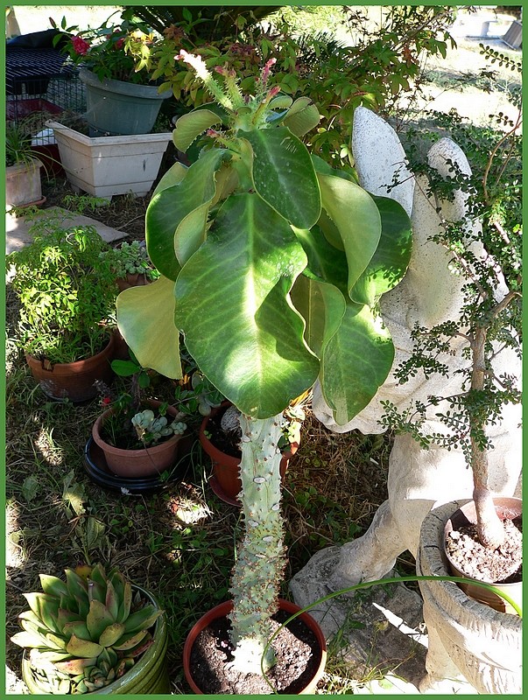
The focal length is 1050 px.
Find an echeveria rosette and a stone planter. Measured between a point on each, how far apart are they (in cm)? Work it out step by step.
Echeveria rosette: at (83, 631), depth: about 147.9 cm
Stone planter: at (464, 624), depth: about 125.2 cm
Offset across the image: about 49.9 cm
Depth offset = 147.9 - 125.2 = 22.7 cm
Straight-line distance = sqrt(offset across the image^2 + depth offset^2) = sqrt(49.9^2 + 22.7^2) = 54.8 cm
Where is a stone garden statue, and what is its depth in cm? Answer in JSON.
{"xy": [401, 318], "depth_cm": 128.0}
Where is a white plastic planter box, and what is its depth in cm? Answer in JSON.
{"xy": [110, 161], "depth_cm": 285.5}
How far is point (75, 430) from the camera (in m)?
2.15
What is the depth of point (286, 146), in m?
1.08
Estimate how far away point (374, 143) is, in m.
1.20
